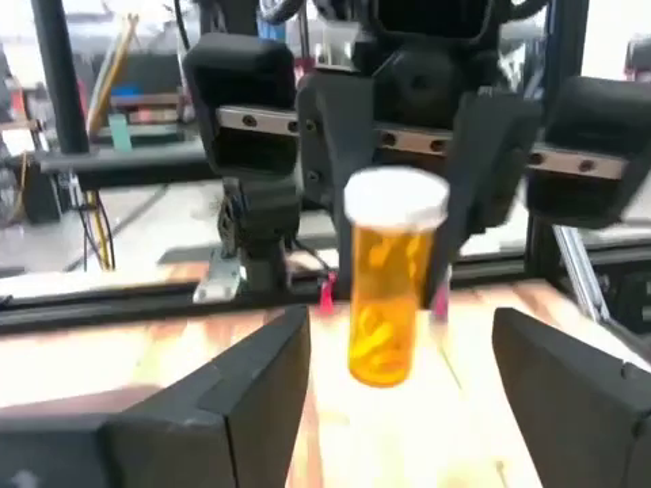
**Question:** Determine whether the point at x=244, y=96 is located at a distance greater than 4 inches from the camera. (Y/N)
**Answer:** Y.

**Question:** Depth reading at the point at x=522, y=450?
**Answer:** About 11.9 inches.

**Question:** Please give distance of the point at x=311, y=429 from the point at x=244, y=96.
**Answer:** About 10.3 inches.

